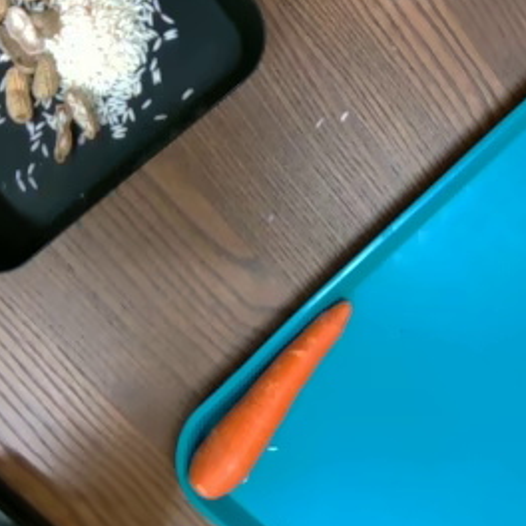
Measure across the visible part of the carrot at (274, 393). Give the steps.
Real size ≈ 13.4 cm
Edge pixels: (200, 492), (343, 301)
Apparent size = √((343 - 200)² + (492 - 301)²) = 239 px
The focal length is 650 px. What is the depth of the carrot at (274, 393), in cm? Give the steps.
Distance from the camera = focal length × real size / apparent size = 650 × 13.4 / 239 = 36.4 cm
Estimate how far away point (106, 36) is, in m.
0.314
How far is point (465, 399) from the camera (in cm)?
38.8
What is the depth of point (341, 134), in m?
0.344
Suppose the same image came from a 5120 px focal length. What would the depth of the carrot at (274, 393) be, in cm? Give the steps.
Distance from the camera = focal length × real size / apparent size = 5120 × 13.4 / 239 = 287.1 cm
